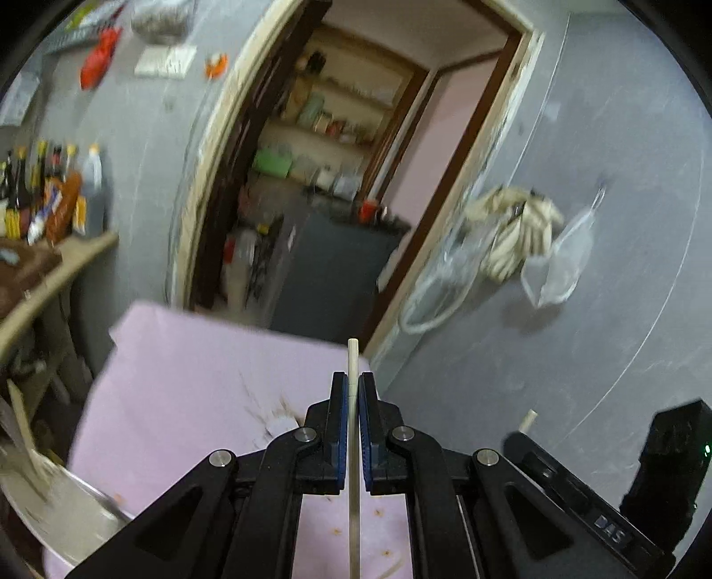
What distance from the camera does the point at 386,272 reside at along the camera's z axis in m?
1.227

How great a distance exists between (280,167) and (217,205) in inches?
21.21

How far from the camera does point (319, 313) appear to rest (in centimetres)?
128.9

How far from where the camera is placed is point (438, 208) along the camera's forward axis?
0.809m

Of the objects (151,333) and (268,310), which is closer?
(151,333)

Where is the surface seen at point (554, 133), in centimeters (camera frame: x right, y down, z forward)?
(60.9, -53.2, 52.2)

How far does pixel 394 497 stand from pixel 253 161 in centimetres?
181.4

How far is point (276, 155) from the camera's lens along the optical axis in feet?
4.958

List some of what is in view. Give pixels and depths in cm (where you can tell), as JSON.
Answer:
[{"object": "metal bowl", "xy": [67, 512]}, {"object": "pink cloth", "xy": [187, 379], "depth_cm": 35.6}, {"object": "pale wooden chopstick", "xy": [353, 361]}]

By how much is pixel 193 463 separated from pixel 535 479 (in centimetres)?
35.2

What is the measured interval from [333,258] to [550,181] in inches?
34.87

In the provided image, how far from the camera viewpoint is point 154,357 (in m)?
0.347

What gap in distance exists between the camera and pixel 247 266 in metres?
1.591

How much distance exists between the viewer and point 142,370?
0.319 metres

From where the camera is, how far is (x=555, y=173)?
0.532 metres

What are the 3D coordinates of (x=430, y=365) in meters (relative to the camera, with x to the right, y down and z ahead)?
(0.265, 0.186, 0.893)

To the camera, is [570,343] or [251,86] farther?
[251,86]

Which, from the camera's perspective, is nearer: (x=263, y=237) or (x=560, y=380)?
(x=560, y=380)
